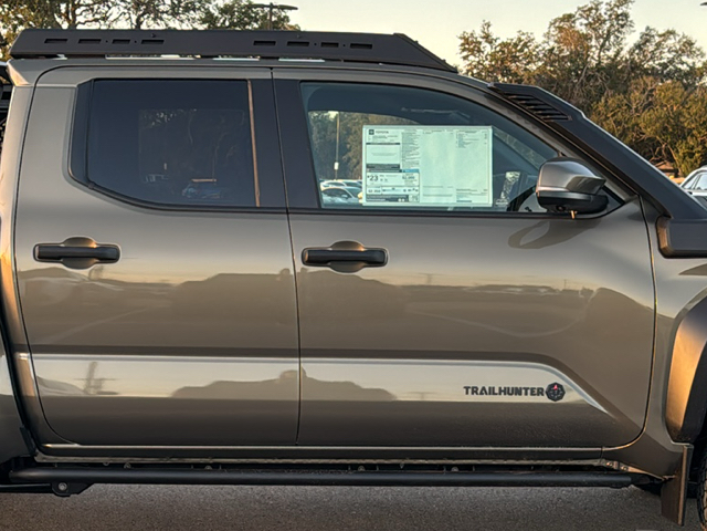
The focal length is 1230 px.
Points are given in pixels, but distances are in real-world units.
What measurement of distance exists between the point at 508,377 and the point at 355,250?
70 centimetres

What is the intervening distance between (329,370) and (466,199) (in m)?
0.79

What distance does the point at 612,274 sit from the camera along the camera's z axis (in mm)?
4338

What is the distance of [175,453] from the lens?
4.41 m

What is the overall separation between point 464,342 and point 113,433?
50.6 inches

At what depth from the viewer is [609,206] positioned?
4408 mm

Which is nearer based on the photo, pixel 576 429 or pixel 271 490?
pixel 576 429

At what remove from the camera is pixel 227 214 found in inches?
170

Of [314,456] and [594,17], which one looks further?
[594,17]

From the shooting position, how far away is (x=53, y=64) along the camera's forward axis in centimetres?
450

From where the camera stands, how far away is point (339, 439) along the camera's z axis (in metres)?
4.36

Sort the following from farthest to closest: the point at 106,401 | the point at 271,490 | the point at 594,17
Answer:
the point at 594,17 → the point at 271,490 → the point at 106,401

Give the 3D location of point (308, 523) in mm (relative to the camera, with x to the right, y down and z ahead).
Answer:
(-202, 1167, 5497)

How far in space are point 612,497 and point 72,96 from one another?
3315 millimetres

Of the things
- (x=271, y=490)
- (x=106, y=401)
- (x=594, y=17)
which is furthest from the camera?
(x=594, y=17)

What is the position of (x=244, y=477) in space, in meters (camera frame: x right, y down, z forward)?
(-0.39, 0.75, 4.30)

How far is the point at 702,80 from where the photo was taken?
246 feet

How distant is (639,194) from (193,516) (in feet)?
8.25

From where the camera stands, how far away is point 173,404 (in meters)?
4.27

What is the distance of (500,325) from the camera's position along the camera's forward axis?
4304mm

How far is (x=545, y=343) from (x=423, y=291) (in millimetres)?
463

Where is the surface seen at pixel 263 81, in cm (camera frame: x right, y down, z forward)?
(-33, -66, 448)
